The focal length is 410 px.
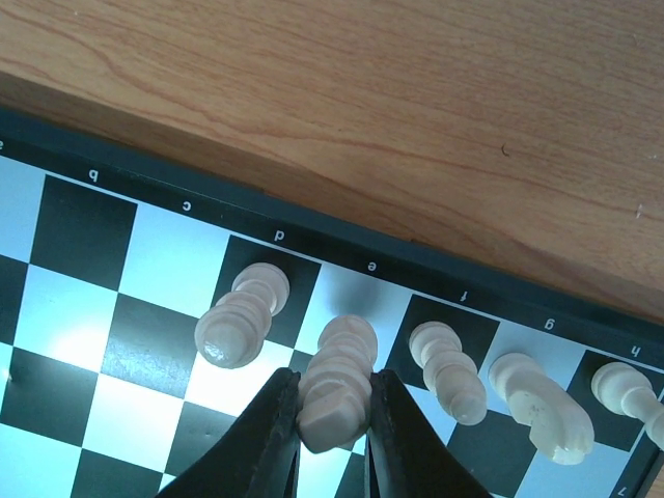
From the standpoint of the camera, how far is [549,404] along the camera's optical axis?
4.30 inches

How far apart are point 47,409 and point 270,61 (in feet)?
0.486

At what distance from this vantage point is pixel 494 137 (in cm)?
14.2

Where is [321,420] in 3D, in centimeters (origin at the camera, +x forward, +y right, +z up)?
(7.7, -0.2, -3.3)

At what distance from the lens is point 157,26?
13.7cm

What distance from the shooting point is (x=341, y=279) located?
0.135 metres

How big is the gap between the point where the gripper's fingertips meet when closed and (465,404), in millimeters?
33

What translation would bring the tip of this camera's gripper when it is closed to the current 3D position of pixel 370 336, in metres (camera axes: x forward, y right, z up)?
(0.024, 0.010, 0.008)

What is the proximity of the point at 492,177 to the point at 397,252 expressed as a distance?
0.150ft

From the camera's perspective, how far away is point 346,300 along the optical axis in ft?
0.446

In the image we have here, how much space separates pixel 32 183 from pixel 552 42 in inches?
7.04

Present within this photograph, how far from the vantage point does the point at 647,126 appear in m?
0.140

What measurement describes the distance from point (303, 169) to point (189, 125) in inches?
1.70

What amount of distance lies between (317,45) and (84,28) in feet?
0.264

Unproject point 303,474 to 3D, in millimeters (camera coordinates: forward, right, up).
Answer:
(149, -11, -83)

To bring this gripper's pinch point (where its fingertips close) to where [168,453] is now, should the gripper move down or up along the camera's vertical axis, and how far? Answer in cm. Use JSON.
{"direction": "down", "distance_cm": 4.2}

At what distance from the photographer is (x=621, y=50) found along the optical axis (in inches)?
5.33

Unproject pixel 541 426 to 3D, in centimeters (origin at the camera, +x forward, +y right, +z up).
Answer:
(11.1, 5.7, -4.9)

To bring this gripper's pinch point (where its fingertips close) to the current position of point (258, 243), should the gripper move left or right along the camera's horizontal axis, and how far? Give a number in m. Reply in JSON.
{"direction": "left", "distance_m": 0.025}

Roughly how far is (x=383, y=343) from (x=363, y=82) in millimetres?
90

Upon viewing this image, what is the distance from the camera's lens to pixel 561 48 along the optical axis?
136mm

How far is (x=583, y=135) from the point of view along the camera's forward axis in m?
0.141
